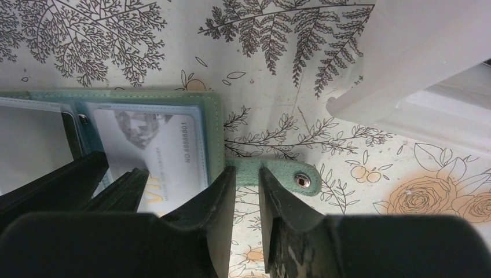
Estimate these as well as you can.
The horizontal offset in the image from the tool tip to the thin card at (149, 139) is 5.3 cm to the left.
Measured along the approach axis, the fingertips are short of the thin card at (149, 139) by 0.6 cm.
